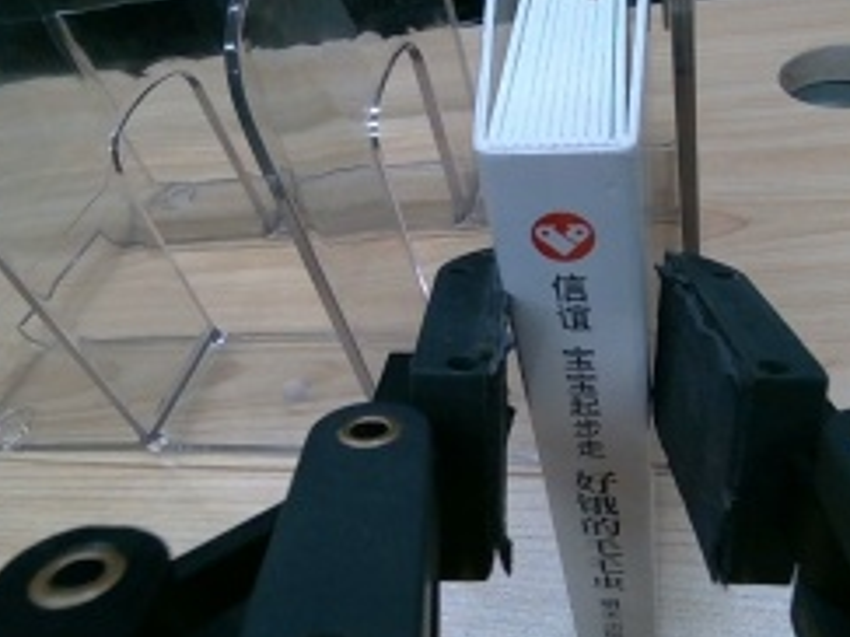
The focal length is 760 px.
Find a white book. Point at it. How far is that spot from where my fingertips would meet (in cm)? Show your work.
Where the fingertips would meet: pixel (580, 334), depth ≈ 11.2 cm
White book: pixel (589, 365), depth ≈ 9.0 cm
Forward = object depth − fingertip depth = 9.0 − 11.2 = -2.2 cm
Right of the fingertips ≈ -0.1 cm
Down from the fingertips ≈ 0.2 cm
Distance = √(forward² + right² + down²) = √((-2.2)² + (-0.1)² + 0.2²) = 2.2 cm
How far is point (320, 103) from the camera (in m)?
0.167
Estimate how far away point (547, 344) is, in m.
0.089
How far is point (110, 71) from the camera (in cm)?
21.7
